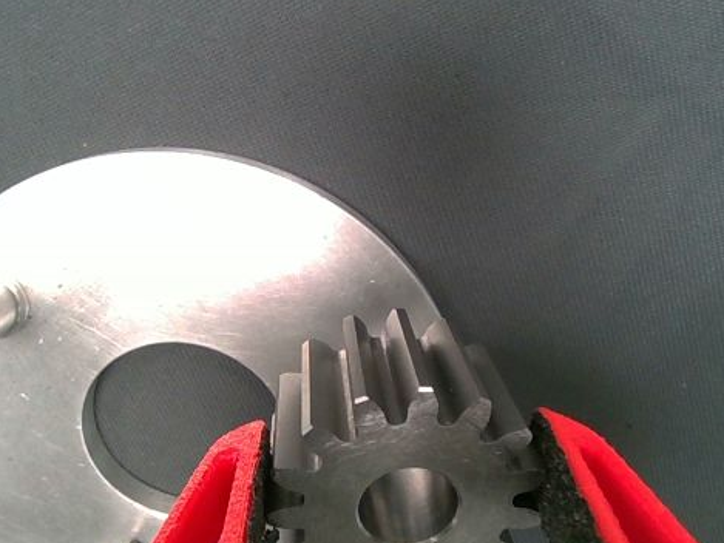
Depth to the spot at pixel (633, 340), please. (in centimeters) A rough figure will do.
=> ~14 centimeters
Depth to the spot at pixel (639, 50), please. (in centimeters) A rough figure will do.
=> ~12 centimeters
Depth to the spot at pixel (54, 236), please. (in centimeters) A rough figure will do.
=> ~13 centimeters
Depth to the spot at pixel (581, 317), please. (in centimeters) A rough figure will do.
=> ~14 centimeters
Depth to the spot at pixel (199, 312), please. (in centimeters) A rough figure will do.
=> ~13 centimeters
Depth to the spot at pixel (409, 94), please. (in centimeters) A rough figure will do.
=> ~12 centimeters
